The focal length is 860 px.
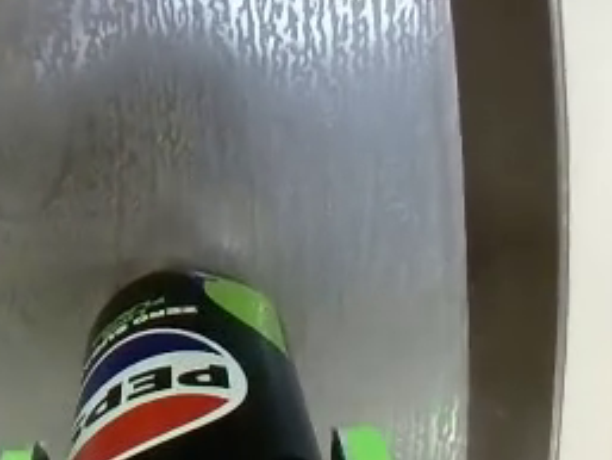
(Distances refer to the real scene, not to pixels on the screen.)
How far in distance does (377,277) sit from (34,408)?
0.10 metres

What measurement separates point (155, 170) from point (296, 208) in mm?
37

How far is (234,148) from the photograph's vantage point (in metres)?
0.21

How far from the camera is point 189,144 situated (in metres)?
0.21

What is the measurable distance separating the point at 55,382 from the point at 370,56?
11.8cm

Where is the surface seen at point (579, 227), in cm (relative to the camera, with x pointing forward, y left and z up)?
(23.8, -7.8, 0.1)

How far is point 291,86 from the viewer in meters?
0.21

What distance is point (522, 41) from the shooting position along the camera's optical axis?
0.20 meters

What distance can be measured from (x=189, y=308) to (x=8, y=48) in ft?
0.25

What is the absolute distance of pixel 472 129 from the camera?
0.22 meters

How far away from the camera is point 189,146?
0.685 ft

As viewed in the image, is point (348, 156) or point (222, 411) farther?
point (348, 156)

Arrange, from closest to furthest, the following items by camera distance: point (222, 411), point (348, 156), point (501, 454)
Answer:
point (222, 411)
point (348, 156)
point (501, 454)

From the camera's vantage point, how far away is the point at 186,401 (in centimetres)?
15.1

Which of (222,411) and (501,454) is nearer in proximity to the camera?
(222,411)

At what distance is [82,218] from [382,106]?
8.0 cm

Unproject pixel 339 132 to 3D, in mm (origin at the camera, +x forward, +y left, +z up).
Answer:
(215, -9, 24)

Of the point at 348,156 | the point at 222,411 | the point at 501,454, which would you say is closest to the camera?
the point at 222,411

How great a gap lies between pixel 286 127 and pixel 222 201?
0.96 inches

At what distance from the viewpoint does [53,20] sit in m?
0.19

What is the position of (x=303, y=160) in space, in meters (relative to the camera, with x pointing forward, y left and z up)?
(0.215, 0.000, 0.017)

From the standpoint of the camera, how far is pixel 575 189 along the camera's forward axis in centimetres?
23.4
